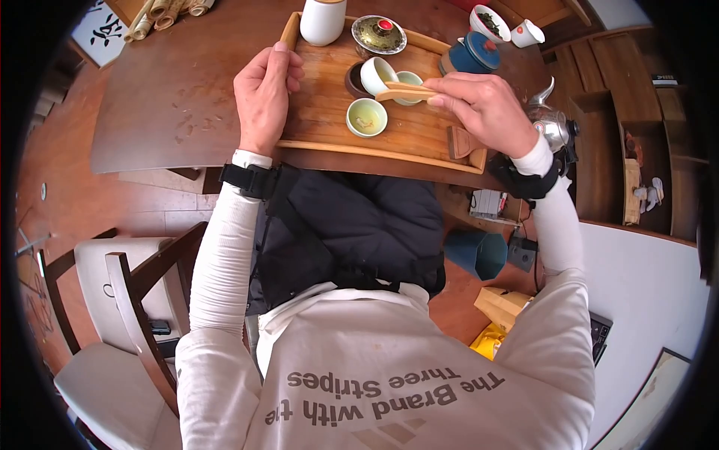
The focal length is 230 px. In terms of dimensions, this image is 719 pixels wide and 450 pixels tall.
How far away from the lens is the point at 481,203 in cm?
85.9

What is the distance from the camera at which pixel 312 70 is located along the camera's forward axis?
0.29 metres

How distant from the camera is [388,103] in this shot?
326 millimetres

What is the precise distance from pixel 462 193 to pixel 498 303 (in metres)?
0.76

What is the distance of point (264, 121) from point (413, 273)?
38.6cm

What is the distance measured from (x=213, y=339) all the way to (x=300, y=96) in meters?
0.34

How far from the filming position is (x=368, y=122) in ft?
1.04

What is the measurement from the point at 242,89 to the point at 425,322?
1.487ft

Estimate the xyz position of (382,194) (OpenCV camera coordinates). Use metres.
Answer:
(0.038, -0.071, 0.497)

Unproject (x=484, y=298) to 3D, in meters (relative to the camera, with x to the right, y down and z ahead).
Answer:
(0.751, 0.440, 1.250)

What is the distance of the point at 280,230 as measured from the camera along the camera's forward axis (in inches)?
15.29

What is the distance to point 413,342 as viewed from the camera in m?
0.28

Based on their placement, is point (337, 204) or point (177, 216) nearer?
point (337, 204)

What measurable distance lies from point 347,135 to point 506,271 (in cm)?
144.1

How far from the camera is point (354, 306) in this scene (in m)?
0.33

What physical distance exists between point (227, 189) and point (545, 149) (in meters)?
0.36

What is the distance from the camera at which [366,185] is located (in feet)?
1.71

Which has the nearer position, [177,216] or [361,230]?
[361,230]

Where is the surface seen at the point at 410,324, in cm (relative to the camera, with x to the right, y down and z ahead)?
(7.8, 16.2, 35.7)

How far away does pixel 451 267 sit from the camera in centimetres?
122.4
